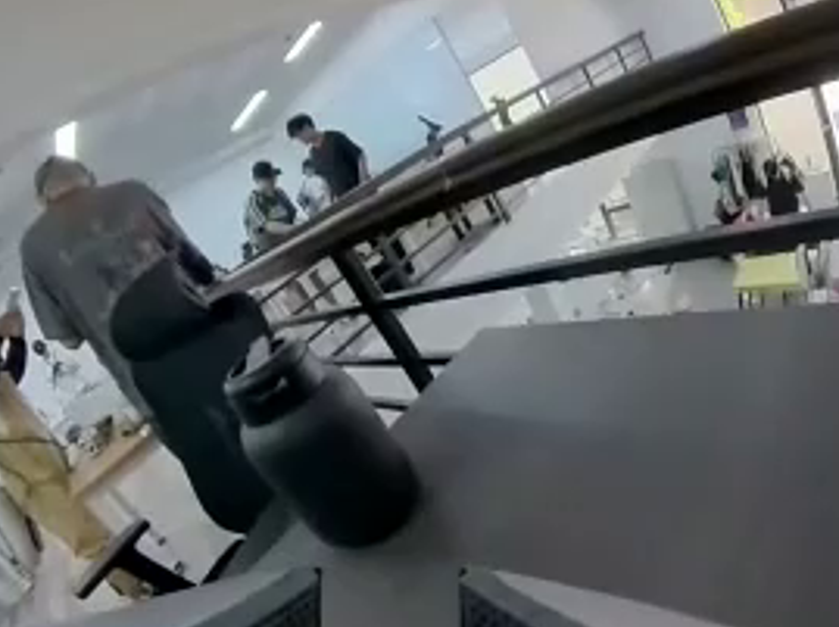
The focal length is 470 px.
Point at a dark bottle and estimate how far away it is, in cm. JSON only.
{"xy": [322, 453], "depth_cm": 42.7}
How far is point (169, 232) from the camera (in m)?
1.229
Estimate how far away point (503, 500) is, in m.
0.398
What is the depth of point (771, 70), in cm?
30.9
